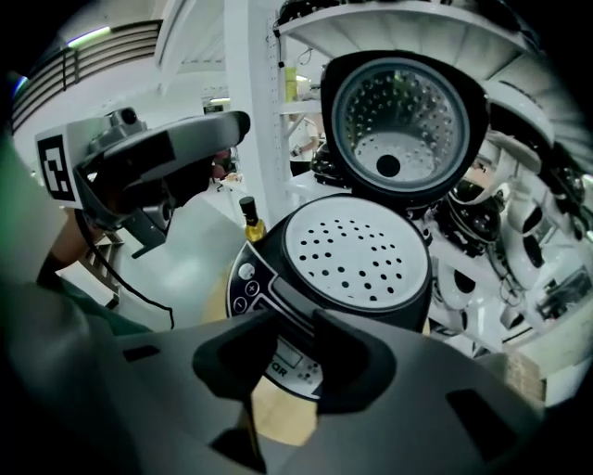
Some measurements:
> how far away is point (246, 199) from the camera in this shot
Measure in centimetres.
28.2 cm.
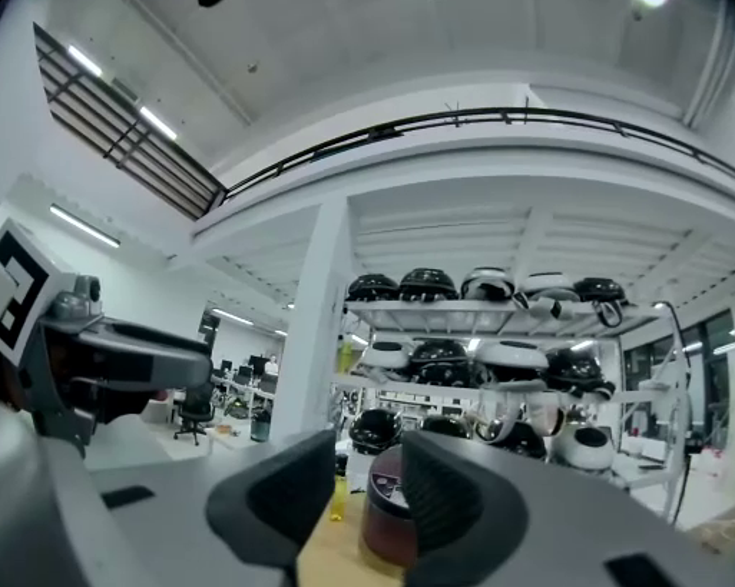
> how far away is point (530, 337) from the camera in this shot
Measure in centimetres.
128.5 cm.
